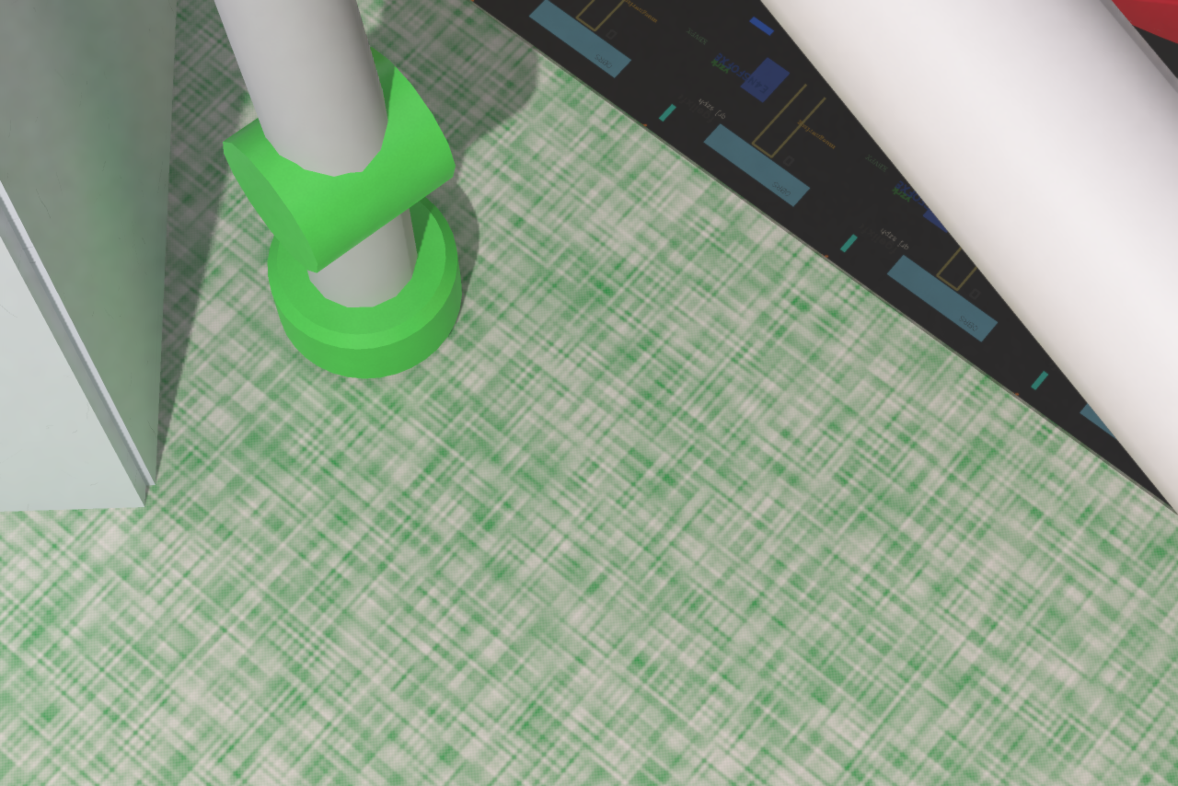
Give me the range from the camera to the spot at pixel <113, 489>. [centimeters]
84.5
So how far away from us is the spot at pixel <139, 380> in this picture? [centimeters]
84.1
Estimate how far from the lens the spot at pixel <1174, 63> is. [centimeters]
162.6
What is the distance between the camera and the spot at pixel <39, 340>? [centimeters]
72.5
How far does the spot at pixel <1174, 63> sit from the spot at pixel <39, 340>? [centimeters]
108.6
How far away from the viewer does the spot at pixel <261, 227> sit? [centimeters]
90.6
What's the camera's distance to the spot at pixel <781, 456>? [centimeters]
86.8
